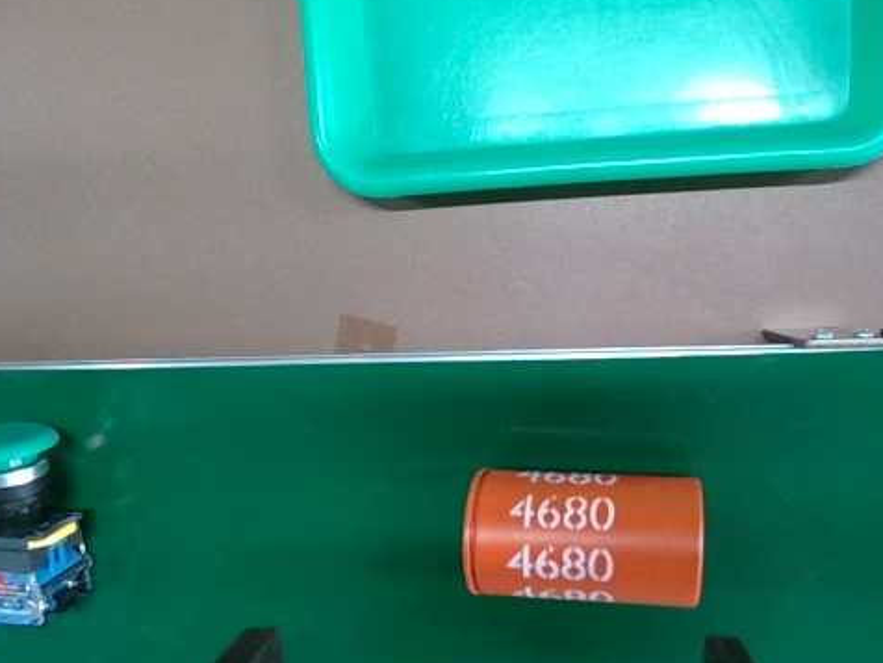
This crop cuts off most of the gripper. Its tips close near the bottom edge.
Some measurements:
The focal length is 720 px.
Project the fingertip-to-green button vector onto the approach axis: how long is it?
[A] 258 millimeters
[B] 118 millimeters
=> B
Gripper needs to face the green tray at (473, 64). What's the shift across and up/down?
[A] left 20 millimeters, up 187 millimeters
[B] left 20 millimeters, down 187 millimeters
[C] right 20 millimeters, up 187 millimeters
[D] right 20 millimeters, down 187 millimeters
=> A
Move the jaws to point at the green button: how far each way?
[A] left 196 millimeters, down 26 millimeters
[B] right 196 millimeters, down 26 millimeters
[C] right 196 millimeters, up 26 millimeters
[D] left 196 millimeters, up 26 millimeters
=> D
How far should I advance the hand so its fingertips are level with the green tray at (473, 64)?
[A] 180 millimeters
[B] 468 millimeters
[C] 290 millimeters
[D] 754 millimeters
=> A
